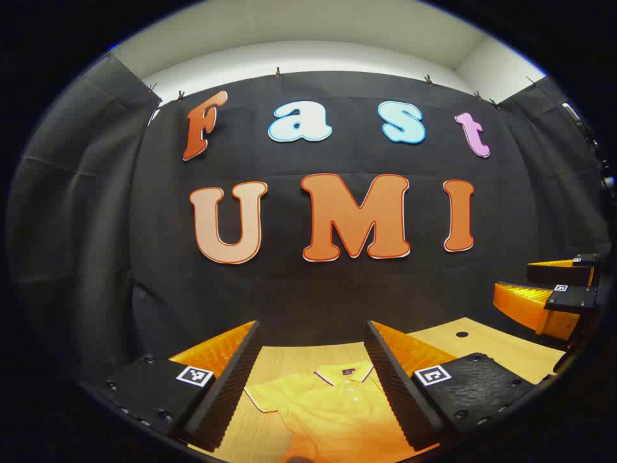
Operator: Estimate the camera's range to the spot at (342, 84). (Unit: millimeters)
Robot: 703 millimeters.
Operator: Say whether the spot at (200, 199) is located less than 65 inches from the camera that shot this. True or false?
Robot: True
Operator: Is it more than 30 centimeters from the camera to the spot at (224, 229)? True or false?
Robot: True
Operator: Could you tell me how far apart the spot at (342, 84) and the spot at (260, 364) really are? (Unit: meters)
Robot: I'd say 1.328 meters.
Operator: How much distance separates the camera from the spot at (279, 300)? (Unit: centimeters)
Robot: Looks like 67.5 centimeters.
